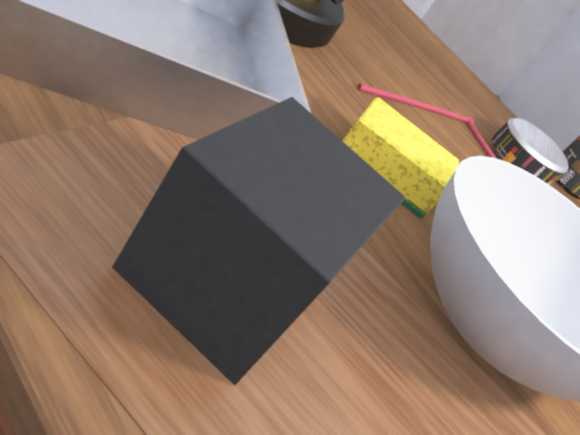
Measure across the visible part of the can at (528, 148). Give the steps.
Physical span ≈ 8.5 cm
Endpoints: (496, 132), (567, 168)
Span in pixels = √((567 - 496)² + (168 - 132)²) = 80 px
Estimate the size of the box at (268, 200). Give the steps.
Physical span ≈ 13.0 cm
Endpoints: (164, 317), (331, 131)
Span in pixels = √((331 - 164)² + (317 - 131)²) = 250 px
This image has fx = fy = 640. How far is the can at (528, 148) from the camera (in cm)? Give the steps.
Depth = focal length · physical span / span in pixels = 640 · 8.5 / 80 = 68.0 cm
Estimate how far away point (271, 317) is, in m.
0.280
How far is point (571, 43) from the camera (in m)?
3.790
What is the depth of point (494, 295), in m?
0.364
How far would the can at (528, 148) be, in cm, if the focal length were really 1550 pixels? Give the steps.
Depth = focal length · physical span / span in pixels = 1550 · 8.5 / 80 = 164.7 cm
